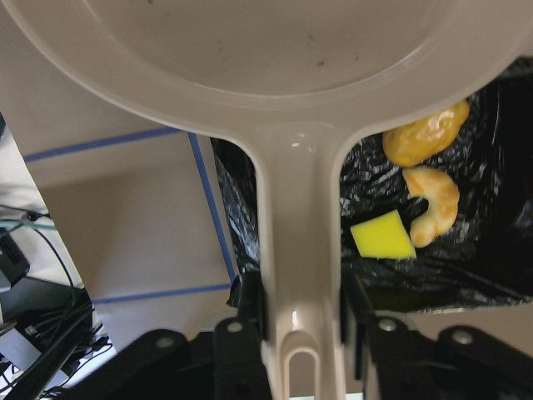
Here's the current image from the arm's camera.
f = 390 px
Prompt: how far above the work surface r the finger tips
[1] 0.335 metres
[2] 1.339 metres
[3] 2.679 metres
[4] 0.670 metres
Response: [1] 0.335 metres

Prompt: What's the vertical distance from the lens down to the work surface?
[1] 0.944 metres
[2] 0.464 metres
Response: [2] 0.464 metres

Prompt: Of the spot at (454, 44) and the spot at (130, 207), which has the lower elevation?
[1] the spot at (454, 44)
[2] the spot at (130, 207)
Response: [2] the spot at (130, 207)

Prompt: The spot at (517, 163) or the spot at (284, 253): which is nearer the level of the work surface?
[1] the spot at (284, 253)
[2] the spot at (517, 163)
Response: [2] the spot at (517, 163)

